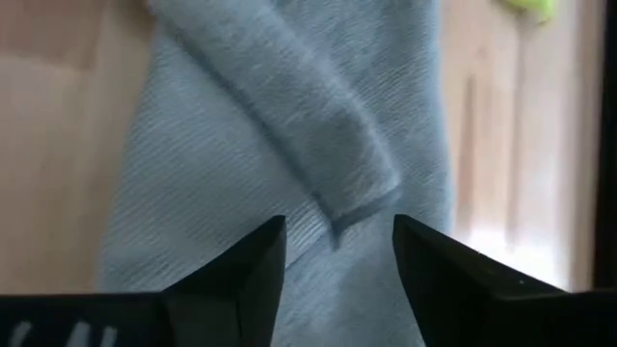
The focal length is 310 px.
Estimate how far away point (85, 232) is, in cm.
10.6
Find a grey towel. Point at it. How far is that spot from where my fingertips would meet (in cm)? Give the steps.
Where the fingertips would meet: at (343, 228), depth ≈ 10.9 cm
Grey towel: at (290, 128), depth ≈ 13.1 cm
Ahead = object depth - fingertip depth = 13.1 - 10.9 = 2.2 cm
Right of the fingertips ≈ -2.0 cm
Down from the fingertips ≈ -3.8 cm
Straight-line distance = √(ahead² + right² + down²) = √(2.2² + (-2.0)² + (-3.8)²) = 4.8 cm
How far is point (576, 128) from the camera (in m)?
0.236
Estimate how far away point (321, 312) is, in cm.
13.7
